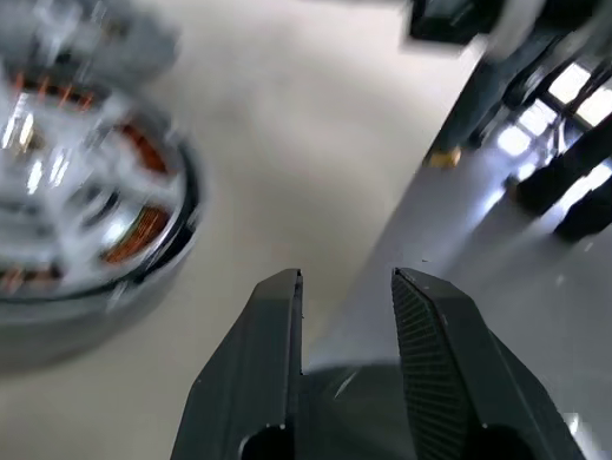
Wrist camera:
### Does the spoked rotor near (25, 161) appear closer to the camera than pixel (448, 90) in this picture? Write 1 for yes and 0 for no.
1

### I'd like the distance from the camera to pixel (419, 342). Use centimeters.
The distance between the lens and pixel (419, 342) is 7.9 centimeters.

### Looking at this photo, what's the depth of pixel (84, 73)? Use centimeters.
Pixel (84, 73) sits 16.4 centimeters from the camera.

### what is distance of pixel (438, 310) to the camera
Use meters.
Seen from the camera, pixel (438, 310) lies at a depth of 0.074 meters.

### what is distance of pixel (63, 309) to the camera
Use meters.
Relative to the camera, pixel (63, 309) sits at a depth of 0.113 meters.

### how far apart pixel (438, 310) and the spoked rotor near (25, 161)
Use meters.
The distance from pixel (438, 310) to the spoked rotor near (25, 161) is 0.114 meters.

